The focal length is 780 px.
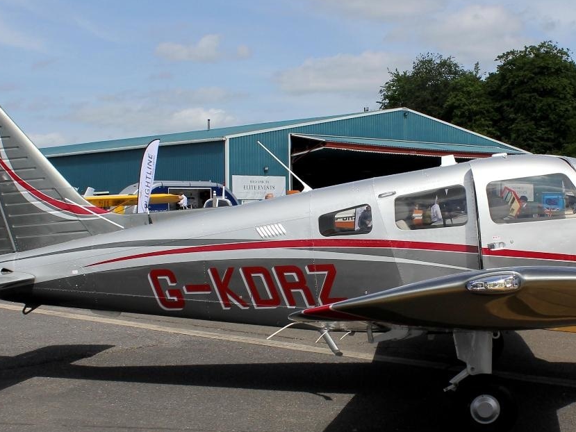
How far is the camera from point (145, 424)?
20.5ft

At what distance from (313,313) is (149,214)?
12.6ft

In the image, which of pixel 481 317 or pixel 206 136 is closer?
pixel 481 317

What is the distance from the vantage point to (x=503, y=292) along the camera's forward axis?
3913 millimetres

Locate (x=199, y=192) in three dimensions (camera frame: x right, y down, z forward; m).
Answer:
(-3.42, -0.91, 30.67)

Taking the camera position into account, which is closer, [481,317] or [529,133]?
[481,317]

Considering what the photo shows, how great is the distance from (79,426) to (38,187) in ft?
9.33

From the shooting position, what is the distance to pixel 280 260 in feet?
22.6

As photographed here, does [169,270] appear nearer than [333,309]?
No

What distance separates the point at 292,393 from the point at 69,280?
7.83 feet

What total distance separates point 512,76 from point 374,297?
63.5 m

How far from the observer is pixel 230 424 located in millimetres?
6140

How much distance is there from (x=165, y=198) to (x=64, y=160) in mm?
14761

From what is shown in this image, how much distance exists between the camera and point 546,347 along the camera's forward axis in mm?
8715

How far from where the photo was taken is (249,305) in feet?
23.1

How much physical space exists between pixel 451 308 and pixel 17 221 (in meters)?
5.37

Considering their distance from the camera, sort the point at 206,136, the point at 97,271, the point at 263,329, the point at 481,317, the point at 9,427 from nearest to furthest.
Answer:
the point at 481,317 → the point at 9,427 → the point at 97,271 → the point at 263,329 → the point at 206,136

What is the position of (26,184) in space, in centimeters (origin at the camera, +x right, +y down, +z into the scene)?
(-264, -31, 813)

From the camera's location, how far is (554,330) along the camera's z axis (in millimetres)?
9985

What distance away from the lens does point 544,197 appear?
619cm

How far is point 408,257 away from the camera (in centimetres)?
646

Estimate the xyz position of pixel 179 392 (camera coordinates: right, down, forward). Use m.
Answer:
(-1.00, 1.64, 7.22)

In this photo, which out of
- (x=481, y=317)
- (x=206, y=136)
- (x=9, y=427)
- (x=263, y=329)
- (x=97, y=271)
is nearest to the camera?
(x=481, y=317)
